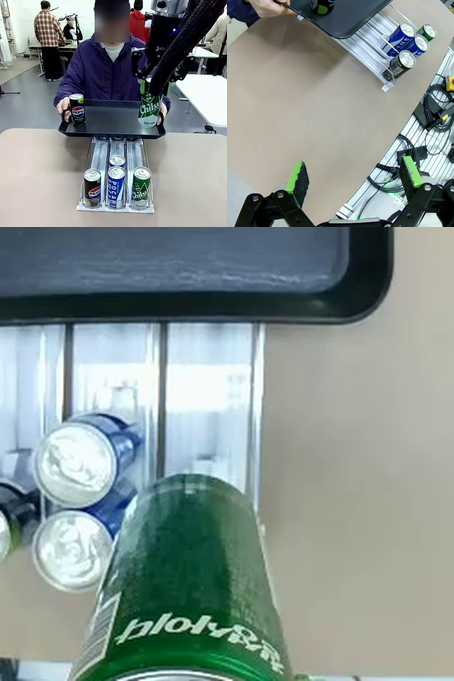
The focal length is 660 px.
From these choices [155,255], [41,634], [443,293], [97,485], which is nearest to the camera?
[97,485]

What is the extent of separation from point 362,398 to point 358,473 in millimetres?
60

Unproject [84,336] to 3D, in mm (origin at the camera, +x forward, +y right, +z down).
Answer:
(509, -111, -93)

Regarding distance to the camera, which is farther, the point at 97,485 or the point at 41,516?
the point at 41,516

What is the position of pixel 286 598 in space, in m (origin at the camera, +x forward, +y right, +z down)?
(0.539, 0.050, 0.119)

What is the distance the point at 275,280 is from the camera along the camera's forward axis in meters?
0.466

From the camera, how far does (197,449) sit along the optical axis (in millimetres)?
516

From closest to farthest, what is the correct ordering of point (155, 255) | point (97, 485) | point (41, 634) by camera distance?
1. point (97, 485)
2. point (155, 255)
3. point (41, 634)

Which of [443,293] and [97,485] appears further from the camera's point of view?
[443,293]

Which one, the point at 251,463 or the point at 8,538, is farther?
the point at 251,463

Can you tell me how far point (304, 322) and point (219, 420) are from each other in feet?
0.334

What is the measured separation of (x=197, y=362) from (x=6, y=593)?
256 millimetres

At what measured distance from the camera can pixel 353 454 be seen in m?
0.524

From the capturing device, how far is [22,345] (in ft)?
1.674

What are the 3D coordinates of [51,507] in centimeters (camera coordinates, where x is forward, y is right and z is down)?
(49.0, -13.3, 4.0)

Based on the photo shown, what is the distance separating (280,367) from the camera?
0.516 m

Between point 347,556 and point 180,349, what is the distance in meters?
0.215

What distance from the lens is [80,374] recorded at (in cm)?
51.2

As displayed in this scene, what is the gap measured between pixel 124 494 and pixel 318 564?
17.6 cm

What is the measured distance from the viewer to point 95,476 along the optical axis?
1.264 feet

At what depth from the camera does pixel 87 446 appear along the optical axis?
385mm

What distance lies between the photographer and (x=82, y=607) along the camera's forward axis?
1.780ft

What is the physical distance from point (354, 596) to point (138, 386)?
0.812 feet
